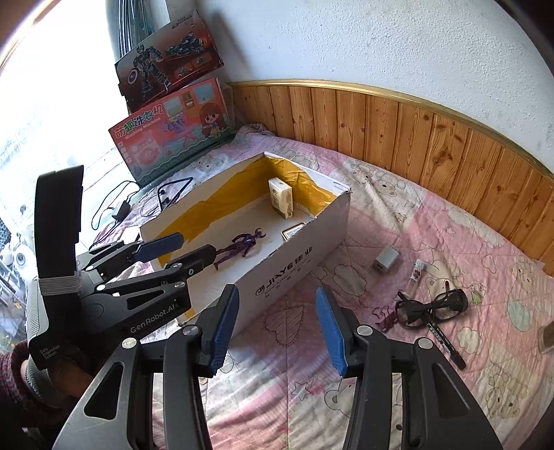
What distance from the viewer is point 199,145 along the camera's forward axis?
805mm

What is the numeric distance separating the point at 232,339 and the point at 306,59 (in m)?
0.709

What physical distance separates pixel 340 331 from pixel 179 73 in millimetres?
926

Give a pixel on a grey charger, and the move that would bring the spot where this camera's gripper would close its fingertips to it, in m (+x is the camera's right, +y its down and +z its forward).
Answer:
[386, 260], offset (0.187, 0.007, 0.201)

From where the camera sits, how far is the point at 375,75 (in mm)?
371

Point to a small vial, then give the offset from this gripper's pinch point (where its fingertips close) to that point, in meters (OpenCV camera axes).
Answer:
(416, 273), offset (0.241, 0.032, 0.181)

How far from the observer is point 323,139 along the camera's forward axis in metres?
0.629

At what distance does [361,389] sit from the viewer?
5.2 cm

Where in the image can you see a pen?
(447,343)

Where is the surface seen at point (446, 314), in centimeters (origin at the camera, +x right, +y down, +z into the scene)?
(28.2, 13.3, 25.2)

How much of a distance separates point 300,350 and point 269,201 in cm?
33.8

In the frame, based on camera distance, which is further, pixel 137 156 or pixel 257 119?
pixel 257 119

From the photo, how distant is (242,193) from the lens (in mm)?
460

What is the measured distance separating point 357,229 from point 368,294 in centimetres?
14.2

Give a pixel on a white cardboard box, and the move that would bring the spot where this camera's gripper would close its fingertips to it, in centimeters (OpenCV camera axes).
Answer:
(305, 256), offset (4.0, -0.4, 17.8)

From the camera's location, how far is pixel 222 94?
2.434 ft

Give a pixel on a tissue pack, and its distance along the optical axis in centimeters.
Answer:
(281, 201), 42.3 centimeters

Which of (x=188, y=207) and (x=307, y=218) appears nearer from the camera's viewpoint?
(x=188, y=207)

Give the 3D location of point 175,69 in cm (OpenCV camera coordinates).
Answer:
(-39.7, -64.2, 57.2)

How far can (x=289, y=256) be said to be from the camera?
27.6 centimetres

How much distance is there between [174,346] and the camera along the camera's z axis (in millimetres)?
68
